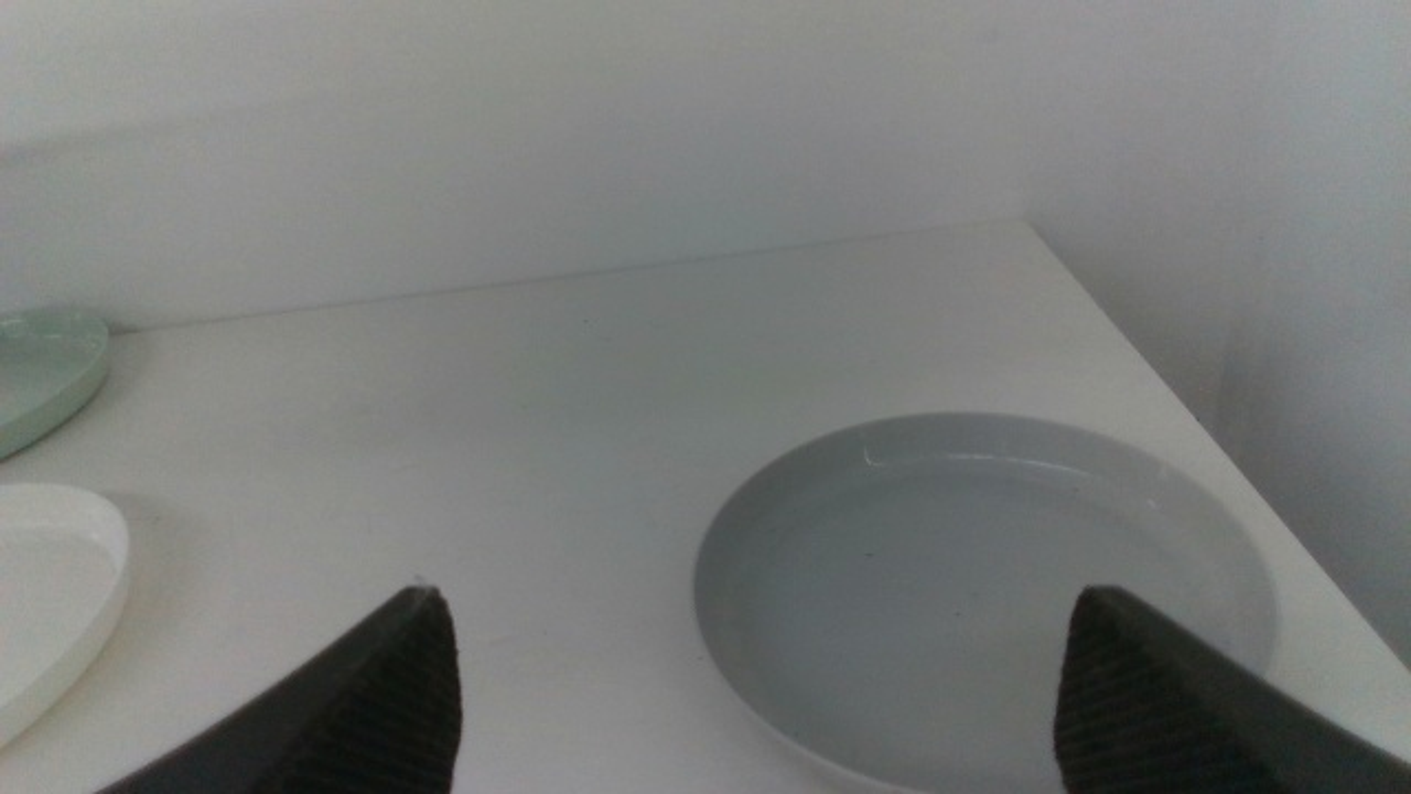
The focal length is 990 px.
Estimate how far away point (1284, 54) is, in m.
0.566
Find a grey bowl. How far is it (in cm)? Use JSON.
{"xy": [995, 585], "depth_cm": 35.6}
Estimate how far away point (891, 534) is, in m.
0.386
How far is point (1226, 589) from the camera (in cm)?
33.8
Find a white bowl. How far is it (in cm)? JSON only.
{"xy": [45, 596], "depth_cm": 40.4}
